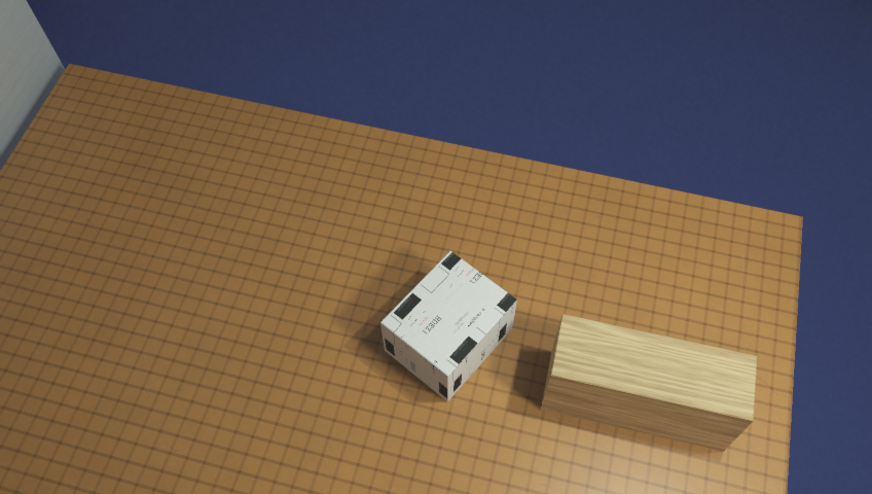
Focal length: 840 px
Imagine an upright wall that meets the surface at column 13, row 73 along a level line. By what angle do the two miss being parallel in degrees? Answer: around 0°
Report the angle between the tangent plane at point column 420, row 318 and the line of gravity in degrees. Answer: around 90°
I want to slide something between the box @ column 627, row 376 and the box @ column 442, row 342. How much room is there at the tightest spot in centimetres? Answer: around 4.1 centimetres
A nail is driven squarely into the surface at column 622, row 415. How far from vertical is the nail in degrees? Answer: around 90°
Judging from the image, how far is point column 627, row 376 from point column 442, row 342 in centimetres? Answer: around 15.0 centimetres
